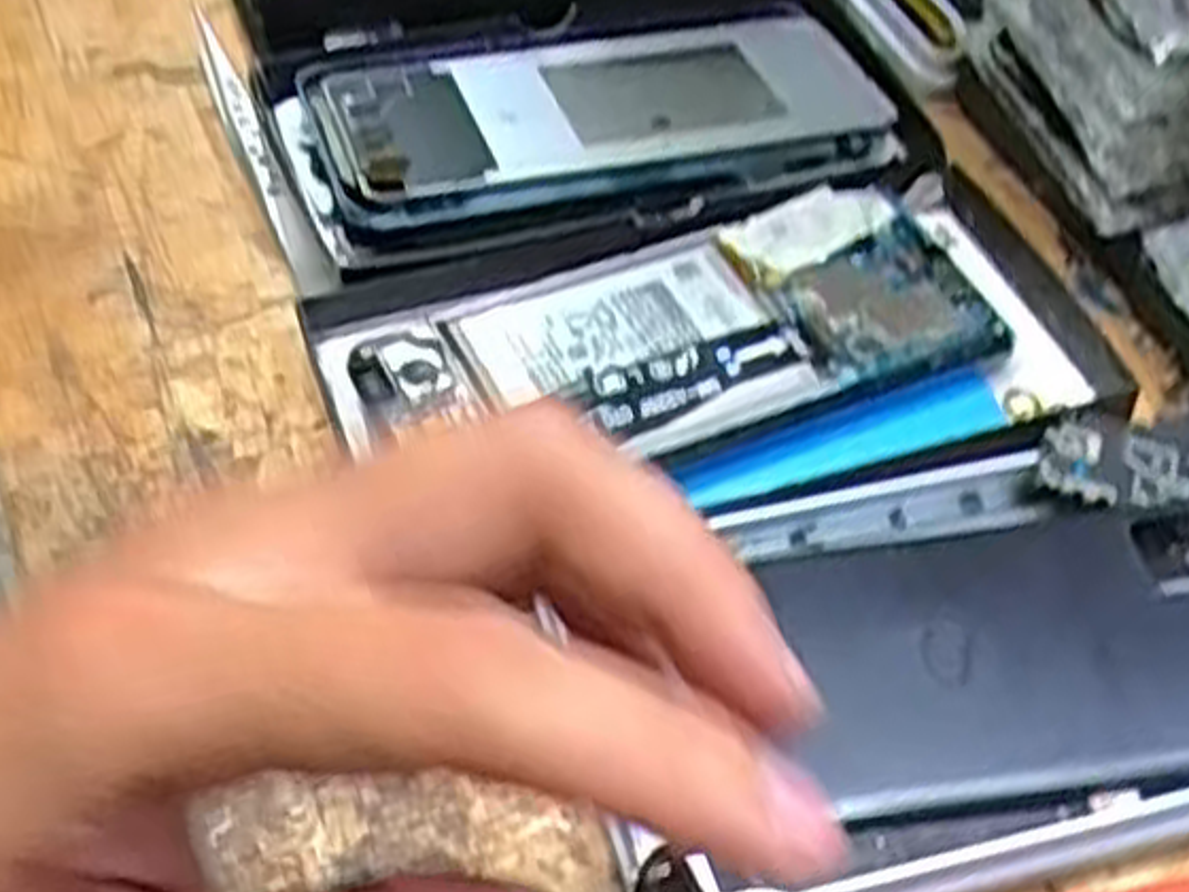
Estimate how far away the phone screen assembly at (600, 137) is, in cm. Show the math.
Edges: (325, 160), (869, 74)
Physical size ≈ 15.9 cm
Apparent size = √((869 - 325)² + (160 - 74)²) = 551 px
Focal length ≈ 1530 px
Distance = focal length × physical size / apparent size = 1530 × 15.9 / 551 = 44.2 cm
